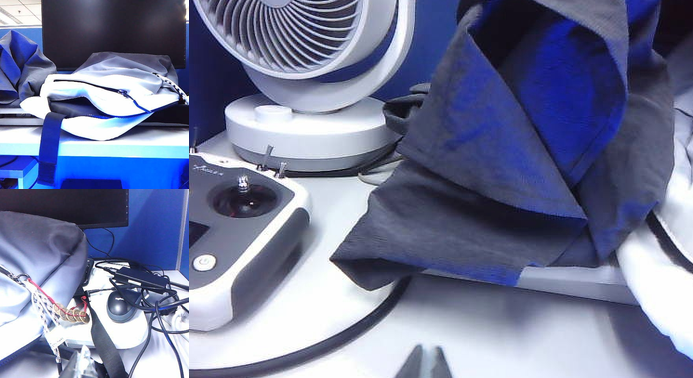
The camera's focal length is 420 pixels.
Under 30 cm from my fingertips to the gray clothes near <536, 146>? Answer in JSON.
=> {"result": true}
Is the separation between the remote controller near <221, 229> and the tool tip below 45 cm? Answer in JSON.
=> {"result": true}
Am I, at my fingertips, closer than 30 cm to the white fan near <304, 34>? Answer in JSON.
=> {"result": false}
